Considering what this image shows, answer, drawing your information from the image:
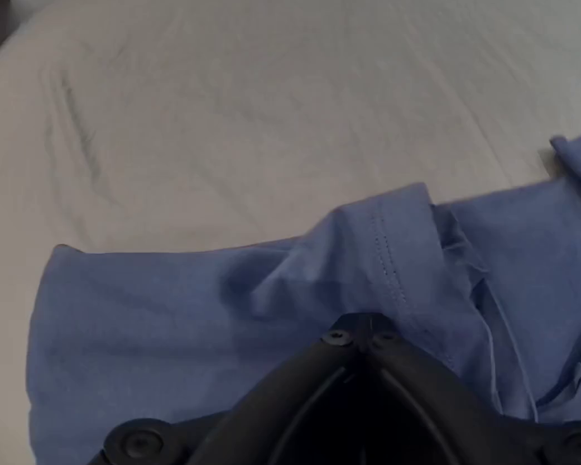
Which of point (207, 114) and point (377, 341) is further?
point (207, 114)

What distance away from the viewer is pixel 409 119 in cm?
17.3

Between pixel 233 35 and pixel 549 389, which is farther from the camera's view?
pixel 233 35

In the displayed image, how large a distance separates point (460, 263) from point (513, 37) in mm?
244

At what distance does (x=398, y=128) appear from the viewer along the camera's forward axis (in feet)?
0.56

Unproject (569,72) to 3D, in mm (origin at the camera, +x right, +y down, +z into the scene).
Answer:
(230, -130, 168)

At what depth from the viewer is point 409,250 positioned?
0.11m

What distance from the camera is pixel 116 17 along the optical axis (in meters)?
0.38

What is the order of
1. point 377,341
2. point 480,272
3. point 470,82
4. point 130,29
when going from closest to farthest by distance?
point 377,341
point 480,272
point 470,82
point 130,29

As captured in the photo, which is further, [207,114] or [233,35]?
[233,35]

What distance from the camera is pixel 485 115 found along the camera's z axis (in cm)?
16.3

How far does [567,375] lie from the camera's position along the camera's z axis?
0.09m

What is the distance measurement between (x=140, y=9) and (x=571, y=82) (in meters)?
0.55

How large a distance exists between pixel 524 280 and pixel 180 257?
0.531 feet

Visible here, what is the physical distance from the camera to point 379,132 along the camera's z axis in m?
0.17

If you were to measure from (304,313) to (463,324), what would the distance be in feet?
0.20

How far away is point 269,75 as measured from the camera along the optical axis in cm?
21.7

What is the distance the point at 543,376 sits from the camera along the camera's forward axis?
9.7 centimetres

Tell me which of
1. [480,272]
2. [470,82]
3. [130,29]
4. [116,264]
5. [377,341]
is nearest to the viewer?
[377,341]

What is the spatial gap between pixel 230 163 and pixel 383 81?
117 mm

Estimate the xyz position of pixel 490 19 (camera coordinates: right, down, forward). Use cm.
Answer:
(19.1, -20.9, 21.8)

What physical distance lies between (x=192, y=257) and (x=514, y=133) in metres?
0.20

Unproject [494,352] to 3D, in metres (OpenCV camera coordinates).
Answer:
(0.077, 0.052, 0.104)
